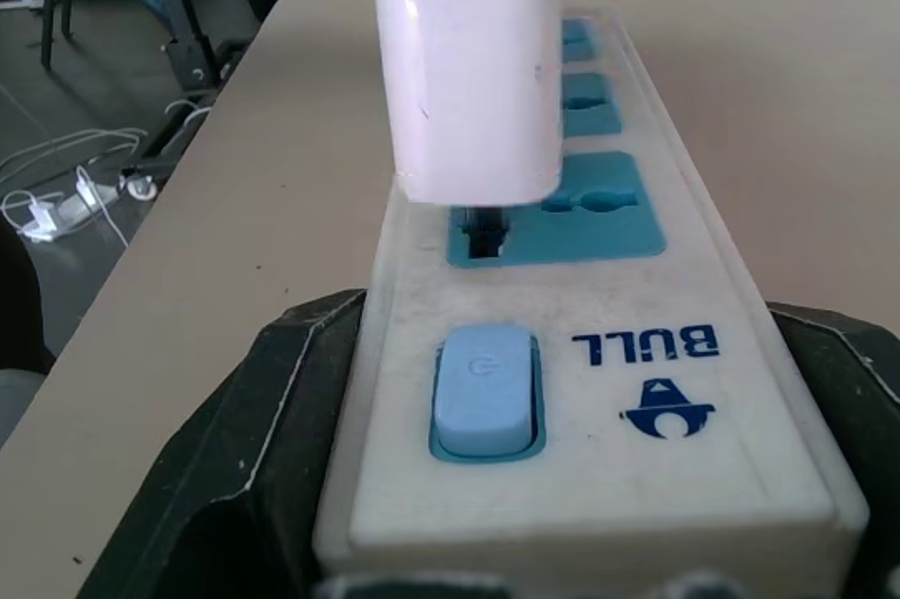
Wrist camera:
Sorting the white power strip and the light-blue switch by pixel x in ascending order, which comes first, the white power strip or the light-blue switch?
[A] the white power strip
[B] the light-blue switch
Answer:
[B]
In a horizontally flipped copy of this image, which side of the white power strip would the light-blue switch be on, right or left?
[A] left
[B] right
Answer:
[B]
